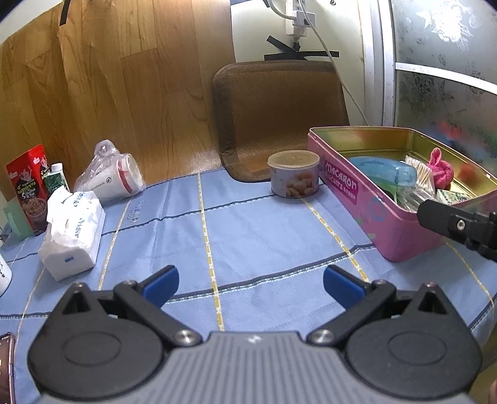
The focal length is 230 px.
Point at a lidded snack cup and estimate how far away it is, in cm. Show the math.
Position in the image: (293, 174)
Opposite edges: (271, 174), (318, 174)
Size in the image = 318 - 271 = 47 px
True size ≈ 7.4 cm
Depth = focal length · true size / size in the image = 230 · 7.4 / 47 = 36.2 cm
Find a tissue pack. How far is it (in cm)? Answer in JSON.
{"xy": [73, 232], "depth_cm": 25.1}
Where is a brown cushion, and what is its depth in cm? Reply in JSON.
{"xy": [280, 117], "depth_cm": 52.1}
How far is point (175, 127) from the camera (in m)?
0.499
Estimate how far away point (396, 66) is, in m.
0.481
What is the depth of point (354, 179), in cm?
28.0
